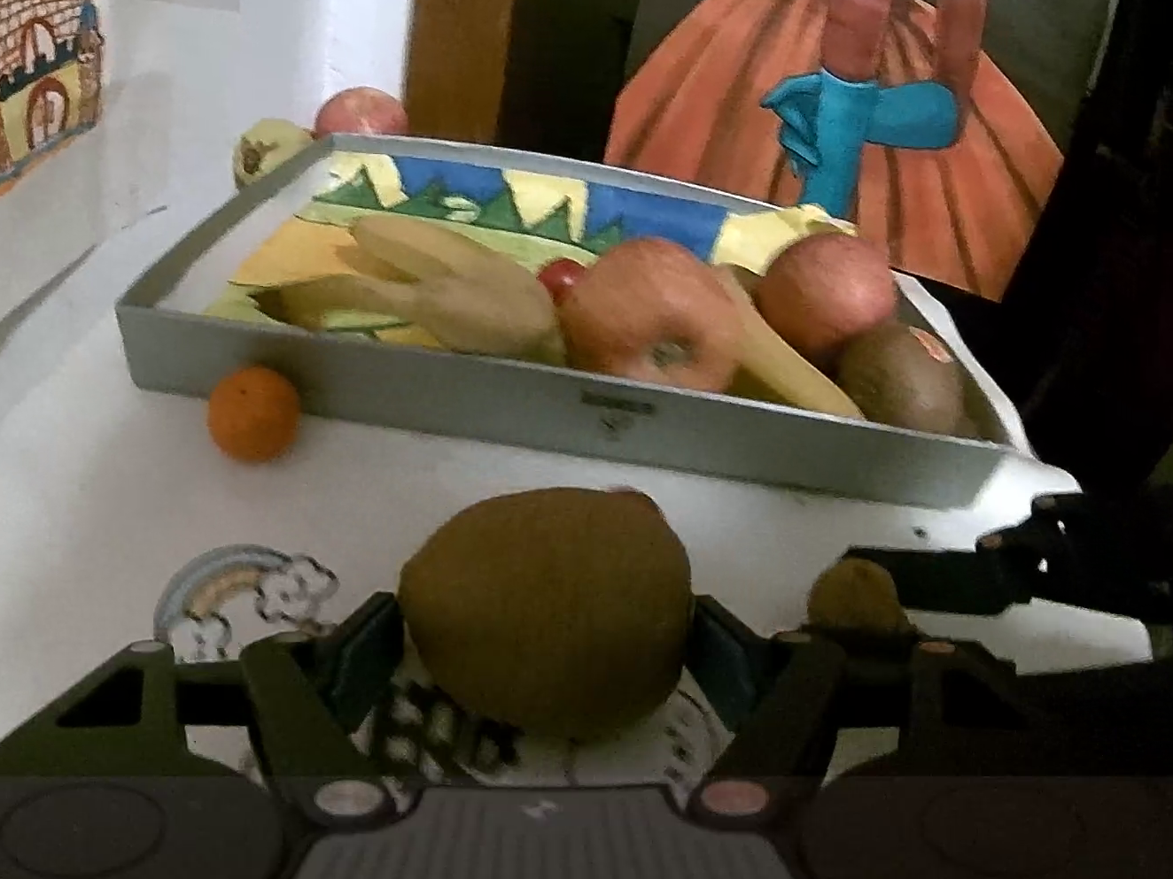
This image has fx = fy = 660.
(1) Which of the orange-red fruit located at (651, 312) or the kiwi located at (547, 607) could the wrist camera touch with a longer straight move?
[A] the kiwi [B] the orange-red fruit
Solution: B
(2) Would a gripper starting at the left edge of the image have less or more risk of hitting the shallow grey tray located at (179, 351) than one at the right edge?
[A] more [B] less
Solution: A
